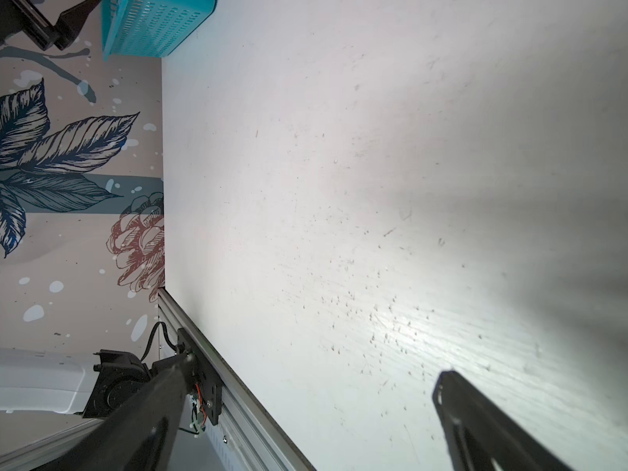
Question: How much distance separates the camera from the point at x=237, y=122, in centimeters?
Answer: Depth: 31.5 centimeters.

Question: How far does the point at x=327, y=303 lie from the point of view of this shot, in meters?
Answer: The depth is 0.213 meters.

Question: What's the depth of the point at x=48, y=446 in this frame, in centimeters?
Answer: Its depth is about 56.0 centimeters.

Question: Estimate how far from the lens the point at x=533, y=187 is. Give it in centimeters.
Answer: 11.7 centimeters, roughly.

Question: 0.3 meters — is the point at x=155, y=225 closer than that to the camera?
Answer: no

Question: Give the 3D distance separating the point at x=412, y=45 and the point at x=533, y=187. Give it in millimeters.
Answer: They're about 98 millimeters apart.

